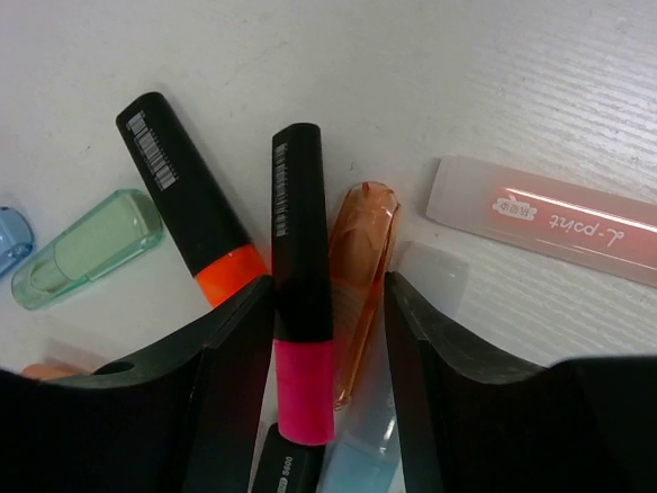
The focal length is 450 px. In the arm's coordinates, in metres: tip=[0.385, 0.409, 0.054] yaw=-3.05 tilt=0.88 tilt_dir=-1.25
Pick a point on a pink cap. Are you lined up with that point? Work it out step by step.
Pink cap: at (304, 364)
Going straight down, the gripper lands at: (329, 283)
Gap right in the image ≈ -0.006 m
Gap up in the image ≈ -0.025 m
Image right, in the arm's axes = (cos(yaw), sin(yaw)) = (cos(-3.05), sin(-3.05)) = (-0.996, -0.091)
Image up, in the arm's axes = (-sin(yaw), cos(yaw)) = (0.091, -0.996)
Move = gap right × image right + gap up × image up = -0.006 × (-0.996, -0.091) + (-0.025) × (0.091, -0.996) = (0.004, 0.025) m
Target = tip + move = (0.385, 0.409) + (0.004, 0.025) = (0.389, 0.434) m
Distance to move = √(0.004² + 0.025²) = 0.025 m
Lined up (within 0.02 m)? 0.025 ≥ 0.02, so no
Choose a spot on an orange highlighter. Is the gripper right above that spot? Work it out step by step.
Orange highlighter: at (219, 253)
Going straight down, the gripper lands at: (329, 283)
Gap right in the image ≈ -0.045 m
Gap up in the image ≈ 0.009 m
Image right, in the arm's axes = (cos(yaw), sin(yaw)) = (cos(-3.05), sin(-3.05)) = (-0.996, -0.091)
Image up, in the arm's axes = (-sin(yaw), cos(yaw)) = (0.091, -0.996)
Move = gap right × image right + gap up × image up = -0.045 × (-0.996, -0.091) + 0.009 × (0.091, -0.996) = (0.046, -0.005) m
Target = tip + move = (0.385, 0.409) + (0.046, -0.005) = (0.431, 0.404) m
Distance to move = √(0.046² + (-0.005)²) = 0.046 m
Lined up (within 0.02 m)? 0.046 ≥ 0.02, so no
